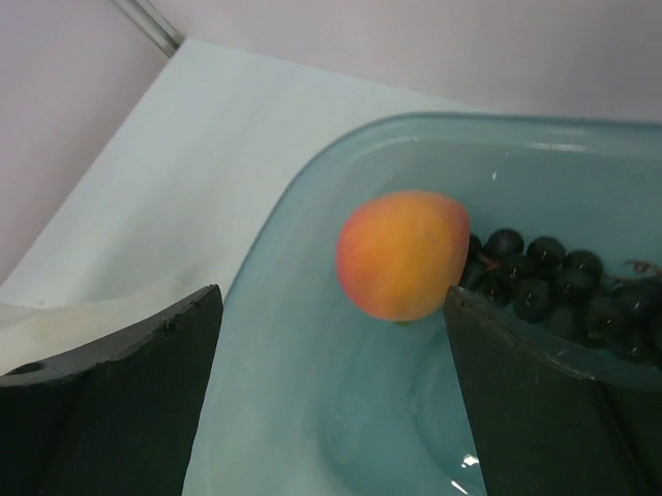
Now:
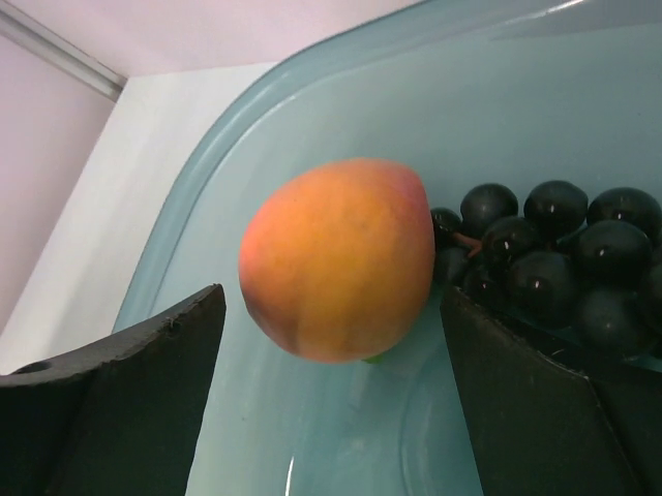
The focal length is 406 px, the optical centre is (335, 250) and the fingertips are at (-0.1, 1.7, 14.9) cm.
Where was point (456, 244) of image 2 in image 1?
[477, 260]
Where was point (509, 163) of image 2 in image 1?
[523, 219]
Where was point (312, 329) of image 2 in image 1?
[388, 296]
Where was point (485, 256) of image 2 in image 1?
[500, 274]
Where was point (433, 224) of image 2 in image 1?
[469, 246]
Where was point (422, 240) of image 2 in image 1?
[465, 257]
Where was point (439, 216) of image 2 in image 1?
[471, 240]
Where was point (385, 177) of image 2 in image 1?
[451, 212]
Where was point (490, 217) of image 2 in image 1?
[507, 250]
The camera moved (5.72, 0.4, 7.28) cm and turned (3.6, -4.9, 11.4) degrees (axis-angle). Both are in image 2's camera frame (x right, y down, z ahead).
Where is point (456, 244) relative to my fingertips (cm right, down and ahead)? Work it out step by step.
In image 1: (477, 260)
Lens distortion: small
Corrected for the turn = (477, 260) rotated by (-3.6, 4.9, -11.4) degrees = (519, 253)
Parallax in x = 519 - 456 = 63 px
Pixels from centre = 519 - 335 = 184 px
Depth = (focal length * move right - pixels from centre * move ahead) / parallax = (406 * 5.72 - 184 * 7.28) / 63 = (2322.32 - 1339.52) / 63 = 982.8 / 63 = 15.6 cm
Right of the camera = (x - centre x) * depth / focal length = (456 - 335) * 15.6 / 406 = 4.6 cm
Down from the camera = (y - centre y) * depth / focal length = (244 - 250) * 15.6 / 406 = -0.2 cm
Offset = (right, down, depth) - fingertips = (4.6, -0.2, 15.6) - (-0.1, 1.7, 14.9) = (4.7, -1.9, 0.7) cm
Between the fingers? no
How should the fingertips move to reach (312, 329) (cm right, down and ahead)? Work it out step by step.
In image 1: (388, 296)
Lens distortion: small
Corrected for the turn = (388, 296) rotated by (-3.6, 4.9, -11.4) degrees = (435, 308)
Parallax in x = 435 - 312 = 123 px
Pixels from centre = 435 - 335 = 100 px
Depth = (focal length * move right - pixels from centre * move ahead) / parallax = (406 * 5.72 - 100 * 7.28) / 123 = (2322.32 - 728) / 123 = 1594.32 / 123 = 13.0 cm
Right of the camera = (x - centre x) * depth / focal length = (312 - 335) * 13.0 / 406 = -0.7 cm
Down from the camera = (y - centre y) * depth / focal length = (329 - 250) * 13.0 / 406 = 2.5 cm
Offset = (right, down, depth) - fingertips = (-0.7, 2.5, 13.0) - (-0.1, 1.7, 14.9) = (-0.6, 0.8, -1.9) cm
Between the fingers? maybe
